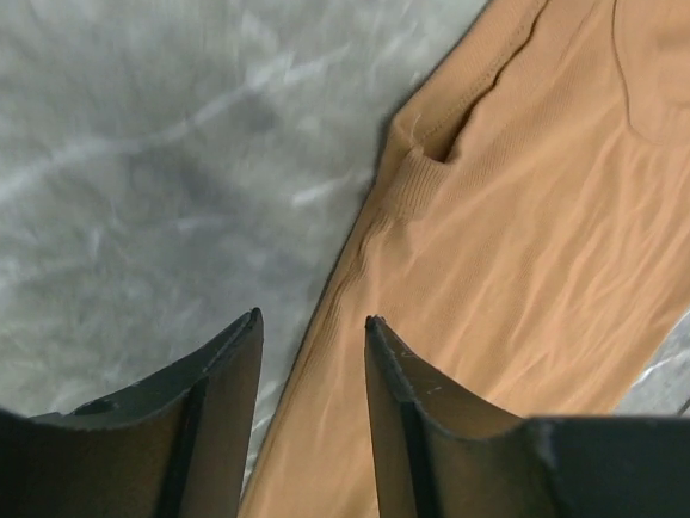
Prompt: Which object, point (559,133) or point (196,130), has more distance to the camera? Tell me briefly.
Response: Point (559,133) is the farther one.

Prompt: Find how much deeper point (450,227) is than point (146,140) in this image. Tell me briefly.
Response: That's about 8.5 centimeters.

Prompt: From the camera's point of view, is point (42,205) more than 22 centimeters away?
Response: No.

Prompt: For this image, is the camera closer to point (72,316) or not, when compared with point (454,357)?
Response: Yes.

